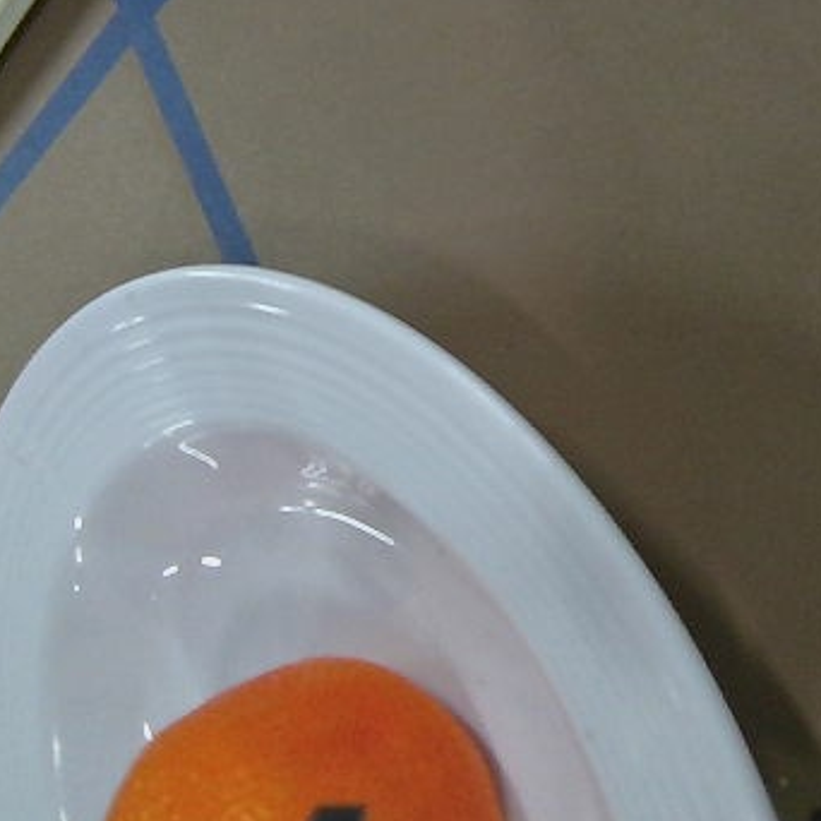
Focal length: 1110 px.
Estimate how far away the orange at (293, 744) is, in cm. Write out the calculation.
True size ≈ 5.6 cm
Opposite edges: (150, 744), (481, 744)
Apparent size = 481 − 150 = 331 px
Depth = focal length × true size ÷ apparent size = 1110 × 5.6 ÷ 331 = 18.8 cm
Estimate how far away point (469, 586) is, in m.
0.193
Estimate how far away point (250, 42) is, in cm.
24.1
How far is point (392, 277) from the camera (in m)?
0.221
